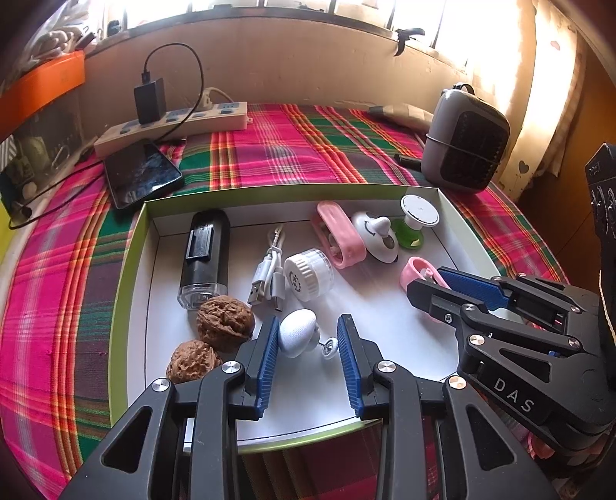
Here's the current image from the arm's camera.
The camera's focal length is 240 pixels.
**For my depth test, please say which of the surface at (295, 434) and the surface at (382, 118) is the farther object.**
surface at (382, 118)

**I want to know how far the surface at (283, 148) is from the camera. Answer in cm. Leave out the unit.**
26.2

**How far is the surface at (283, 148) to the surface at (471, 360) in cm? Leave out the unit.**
27.5

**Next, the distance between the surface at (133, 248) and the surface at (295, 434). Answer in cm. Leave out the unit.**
13.5

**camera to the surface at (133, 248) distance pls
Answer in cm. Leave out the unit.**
11.2

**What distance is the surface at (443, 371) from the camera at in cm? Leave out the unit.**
12.3

